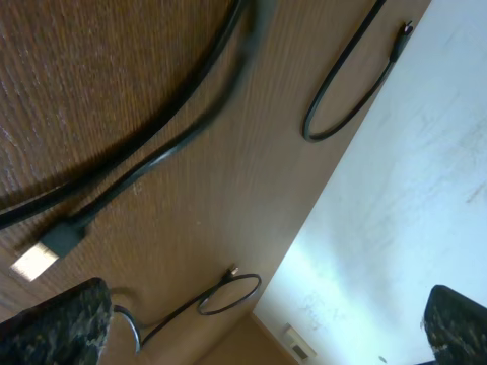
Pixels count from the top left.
What forward distance along the gripper's pointing direction separates the fingertips from the plug located at (63, 237)? Measure in cm. Digits only.

6.7

Side offset from my fingertips to the plug located at (63, 237)? Measure in cm.

left by 10.7

